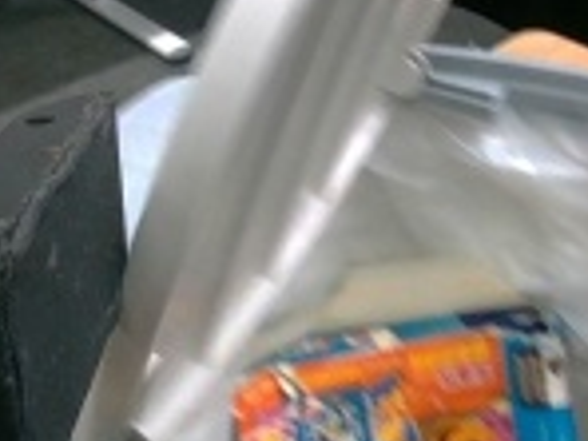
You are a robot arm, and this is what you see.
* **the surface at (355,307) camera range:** 11.5 inches
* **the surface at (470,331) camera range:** 11.3 inches
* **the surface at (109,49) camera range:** 82.6 inches
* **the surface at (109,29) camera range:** 85.7 inches
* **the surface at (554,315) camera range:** 11.3 inches
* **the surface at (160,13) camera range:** 86.7 inches
